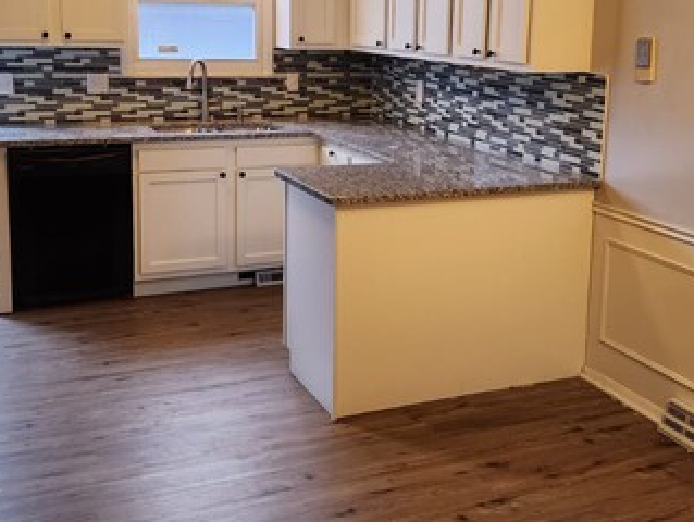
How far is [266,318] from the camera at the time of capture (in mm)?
4784

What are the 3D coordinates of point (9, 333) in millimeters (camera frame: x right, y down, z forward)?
(-1609, 339, 4528)

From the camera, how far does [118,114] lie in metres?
5.37

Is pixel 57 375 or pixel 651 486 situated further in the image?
pixel 57 375

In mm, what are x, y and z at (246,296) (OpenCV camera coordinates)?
(-548, 190, 5153)

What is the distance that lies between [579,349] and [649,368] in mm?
407

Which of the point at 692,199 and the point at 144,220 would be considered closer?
the point at 692,199

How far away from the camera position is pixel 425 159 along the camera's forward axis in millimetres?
4315

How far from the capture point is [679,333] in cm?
352

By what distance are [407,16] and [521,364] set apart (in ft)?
6.07

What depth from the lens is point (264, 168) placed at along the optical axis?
16.9ft

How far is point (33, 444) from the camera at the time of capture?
3429mm

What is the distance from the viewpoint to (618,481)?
3.20 m

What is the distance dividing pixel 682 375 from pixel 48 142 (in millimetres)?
3140

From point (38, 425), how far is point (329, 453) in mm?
1120

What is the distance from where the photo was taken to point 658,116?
3.46 m

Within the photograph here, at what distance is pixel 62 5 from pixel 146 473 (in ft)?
9.08

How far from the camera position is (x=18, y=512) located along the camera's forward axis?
118 inches

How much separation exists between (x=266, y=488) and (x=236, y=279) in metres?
2.34

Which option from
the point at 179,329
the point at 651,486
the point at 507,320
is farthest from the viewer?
the point at 179,329

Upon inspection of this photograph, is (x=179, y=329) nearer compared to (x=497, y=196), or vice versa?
(x=497, y=196)

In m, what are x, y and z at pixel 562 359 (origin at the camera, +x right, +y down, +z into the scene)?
(0.94, 0.43, 4.04)

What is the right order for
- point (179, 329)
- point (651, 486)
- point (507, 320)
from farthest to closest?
point (179, 329) → point (507, 320) → point (651, 486)
